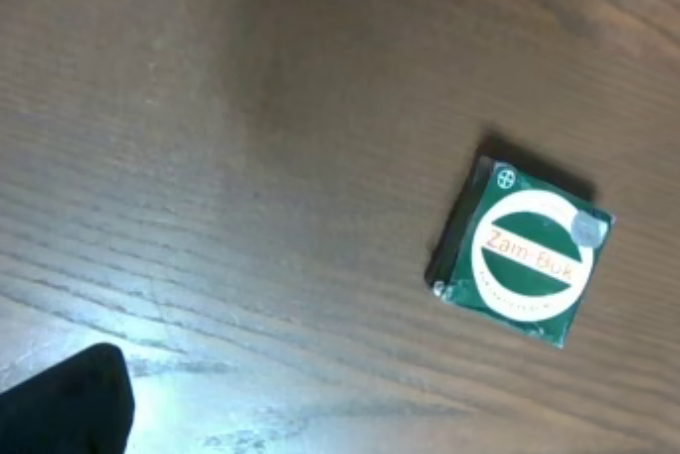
### left or right of the jaws: the green square packet near (528, 232)
Return JSON.
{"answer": "right"}

### Give me the depth of the green square packet near (528, 232). Answer in inches. Return JSON.
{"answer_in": 10.6}

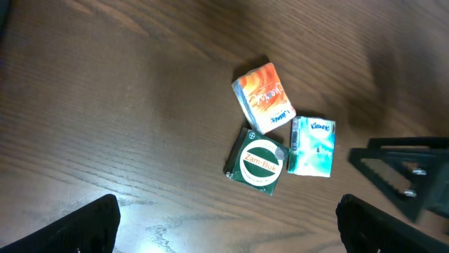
### left or right of the jaws: the dark green box near (257, 158)
Return JSON.
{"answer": "right"}

### Give me the depth of the dark green box near (257, 158). Answer in inches. Return JSON.
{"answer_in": 10.8}

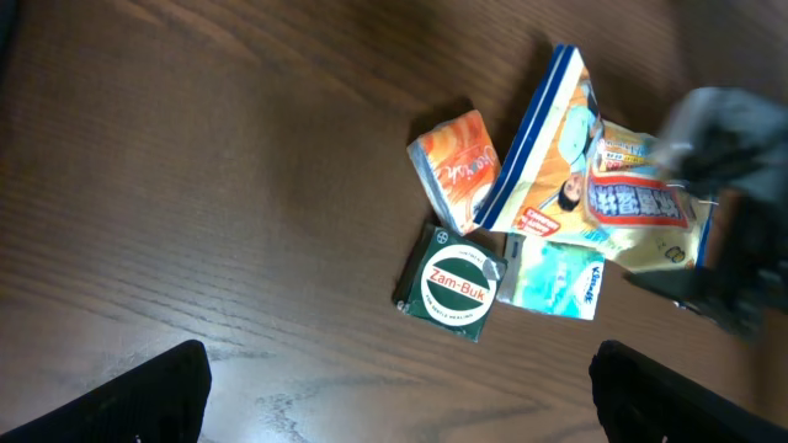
### left or right of the jaws: the packet near (452, 154)
Return JSON.
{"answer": "right"}

### Give me the depth of the dark green box near (452, 276). Answer in inches. Return JSON.
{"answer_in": 10.8}

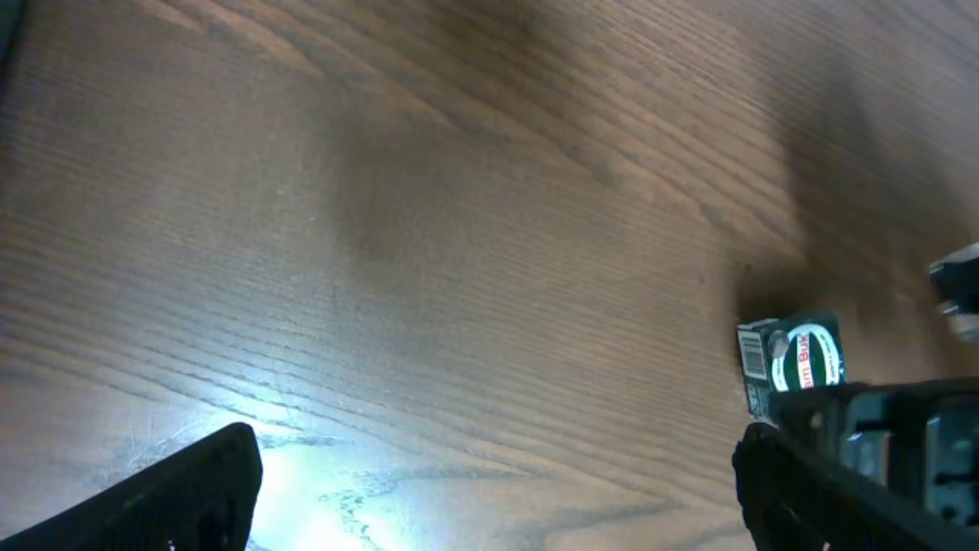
### left or right of the jaws: the small dark green packet near (790, 346)
Return JSON.
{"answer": "right"}

### Give me the depth of the small dark green packet near (790, 346). Answer in inches. Return JSON.
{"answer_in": 12.2}

